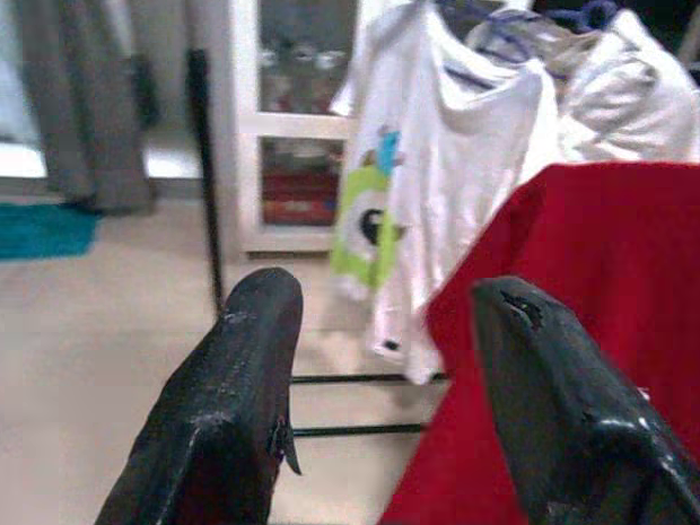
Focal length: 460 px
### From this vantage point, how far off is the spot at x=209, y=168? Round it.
~64 cm

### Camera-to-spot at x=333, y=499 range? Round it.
~82 cm

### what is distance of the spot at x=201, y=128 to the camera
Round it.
~61 cm

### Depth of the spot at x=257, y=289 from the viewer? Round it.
~9 cm

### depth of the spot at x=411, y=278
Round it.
~80 cm

